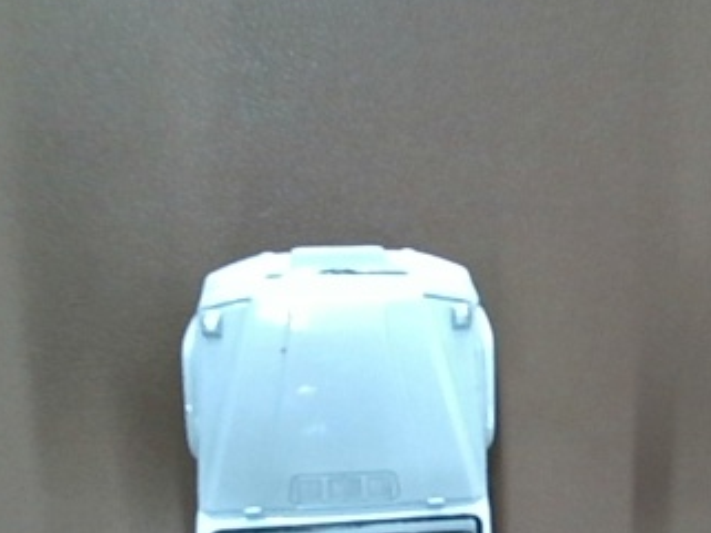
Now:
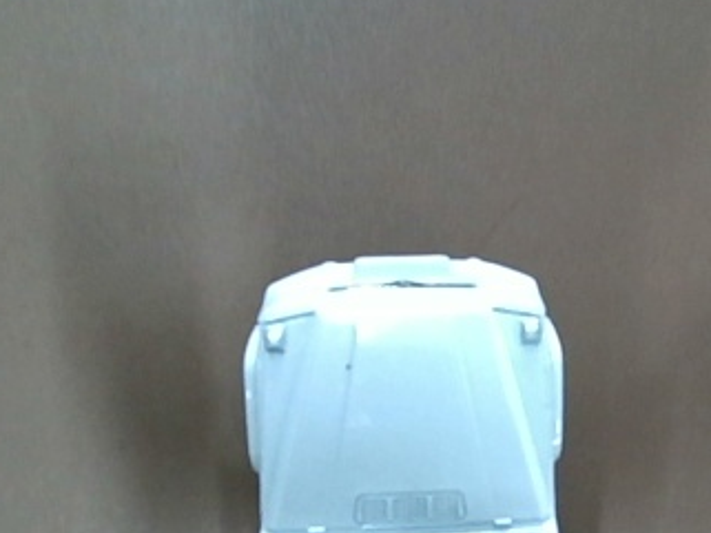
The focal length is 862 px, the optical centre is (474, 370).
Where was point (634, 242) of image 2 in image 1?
out of view
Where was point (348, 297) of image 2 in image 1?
moved
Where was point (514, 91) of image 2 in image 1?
out of view
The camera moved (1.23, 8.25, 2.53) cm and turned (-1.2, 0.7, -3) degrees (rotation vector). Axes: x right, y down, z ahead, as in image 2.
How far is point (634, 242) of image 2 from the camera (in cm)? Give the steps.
In image 1: out of view, so can't triangulate
Depth ≈ 16.2 cm
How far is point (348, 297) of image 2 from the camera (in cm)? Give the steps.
In image 1: it moved, so can't triangulate
Depth ≈ 13.2 cm
